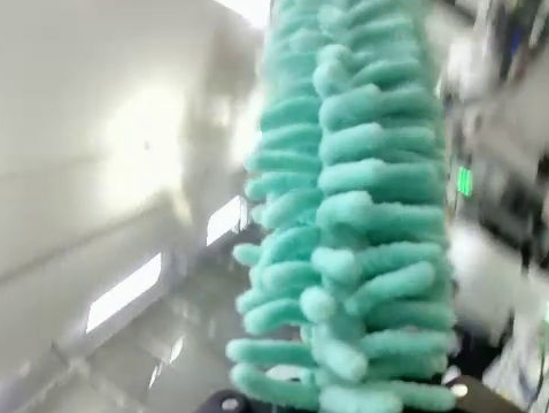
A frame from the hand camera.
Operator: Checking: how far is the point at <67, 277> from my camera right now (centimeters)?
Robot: 236.1 cm
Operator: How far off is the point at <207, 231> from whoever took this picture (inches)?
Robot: 163.0 in
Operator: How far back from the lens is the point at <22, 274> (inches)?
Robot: 76.7 in
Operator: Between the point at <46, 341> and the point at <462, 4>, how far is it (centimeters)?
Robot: 557.4 cm
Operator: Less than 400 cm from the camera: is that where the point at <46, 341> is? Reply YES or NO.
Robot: YES
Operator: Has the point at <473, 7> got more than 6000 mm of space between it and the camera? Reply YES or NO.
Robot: NO
